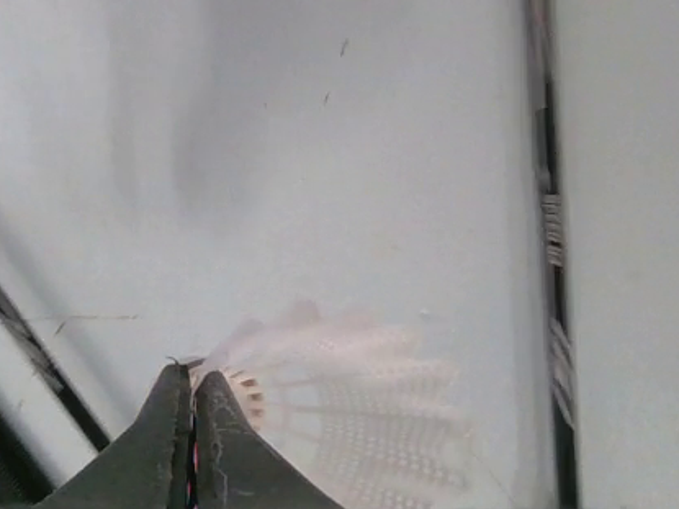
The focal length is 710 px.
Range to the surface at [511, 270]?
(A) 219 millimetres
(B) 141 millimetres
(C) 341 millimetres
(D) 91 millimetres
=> A
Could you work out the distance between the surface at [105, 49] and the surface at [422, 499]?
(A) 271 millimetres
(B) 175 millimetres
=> B
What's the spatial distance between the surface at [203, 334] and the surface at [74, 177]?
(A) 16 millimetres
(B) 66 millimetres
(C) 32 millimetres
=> B
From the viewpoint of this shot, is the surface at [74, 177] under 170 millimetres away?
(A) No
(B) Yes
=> A
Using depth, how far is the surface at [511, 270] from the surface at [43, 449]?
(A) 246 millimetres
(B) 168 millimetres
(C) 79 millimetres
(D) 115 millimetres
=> B
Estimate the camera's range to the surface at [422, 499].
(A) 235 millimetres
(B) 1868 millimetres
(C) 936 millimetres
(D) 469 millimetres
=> A
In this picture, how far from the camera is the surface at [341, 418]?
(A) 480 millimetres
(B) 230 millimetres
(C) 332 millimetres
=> B
